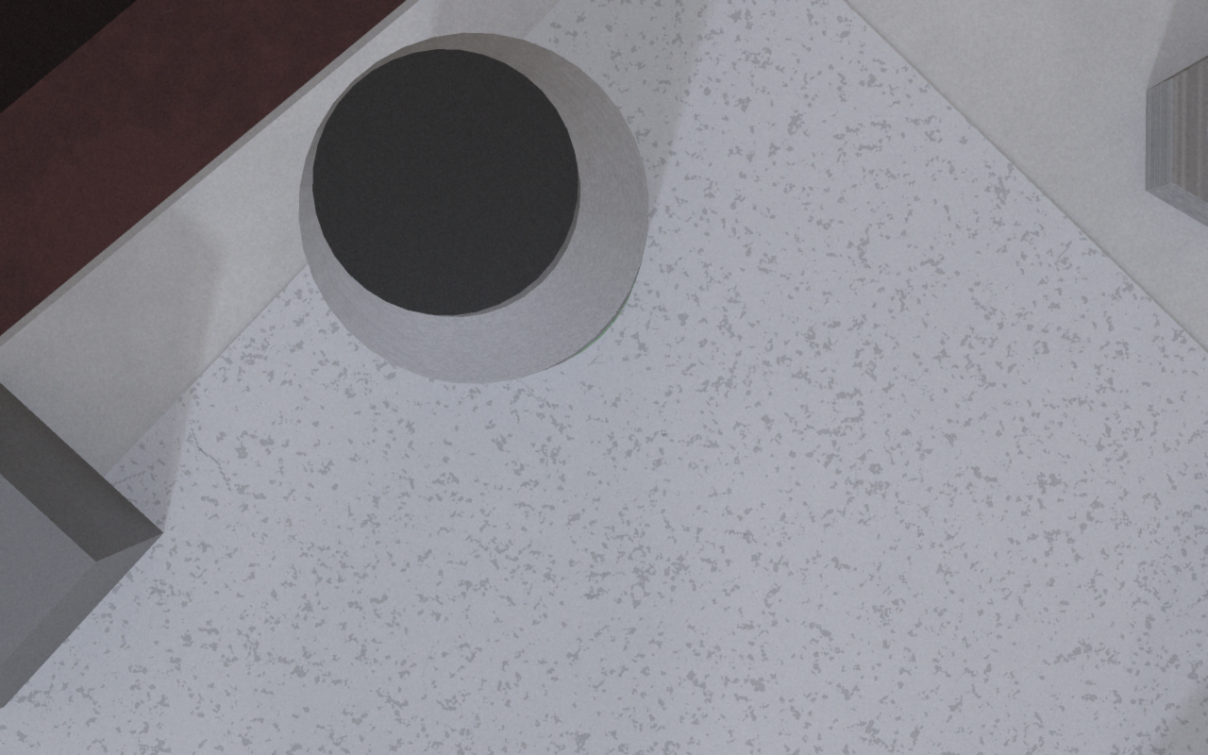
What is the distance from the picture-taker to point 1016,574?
33.8 centimetres

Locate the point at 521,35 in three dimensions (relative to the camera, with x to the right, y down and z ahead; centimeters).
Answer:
(-1.5, -6.4, 33.7)

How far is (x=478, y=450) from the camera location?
338 millimetres

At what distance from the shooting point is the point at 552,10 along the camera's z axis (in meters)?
0.337

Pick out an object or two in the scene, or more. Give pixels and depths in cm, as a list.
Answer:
- bottle (474,209): 20.4 cm

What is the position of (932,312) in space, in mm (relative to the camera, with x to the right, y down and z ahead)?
(61, -12, 337)

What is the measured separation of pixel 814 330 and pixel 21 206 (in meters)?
0.922

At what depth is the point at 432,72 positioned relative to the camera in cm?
20.4

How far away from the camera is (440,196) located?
0.204 metres

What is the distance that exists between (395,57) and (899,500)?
14.3cm

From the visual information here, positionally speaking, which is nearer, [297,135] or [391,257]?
[391,257]

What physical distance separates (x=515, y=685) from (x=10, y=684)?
9.1 cm

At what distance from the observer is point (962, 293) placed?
1.106 ft

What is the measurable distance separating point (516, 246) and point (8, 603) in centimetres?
13.6

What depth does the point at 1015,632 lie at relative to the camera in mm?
338

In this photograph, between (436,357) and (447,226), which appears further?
(436,357)

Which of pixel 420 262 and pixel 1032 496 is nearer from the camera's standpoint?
pixel 420 262

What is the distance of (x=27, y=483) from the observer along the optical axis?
30.2 cm
